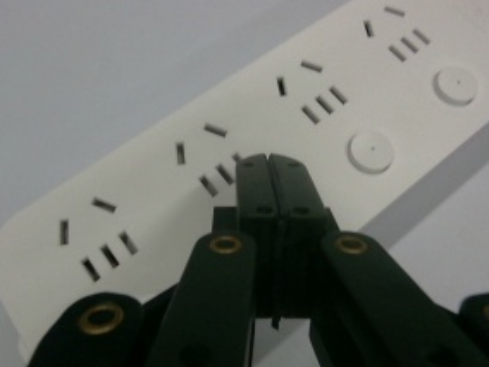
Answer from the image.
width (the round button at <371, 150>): 0.6 in
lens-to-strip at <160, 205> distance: 4.5 in
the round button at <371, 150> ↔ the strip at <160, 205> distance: 2.7 in
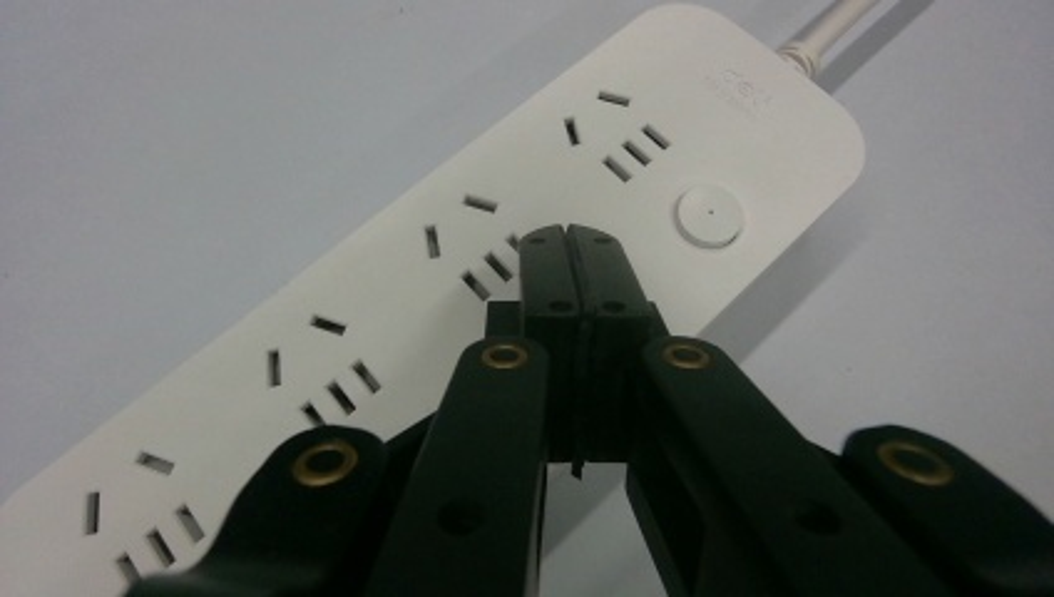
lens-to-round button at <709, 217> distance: 4.7 in
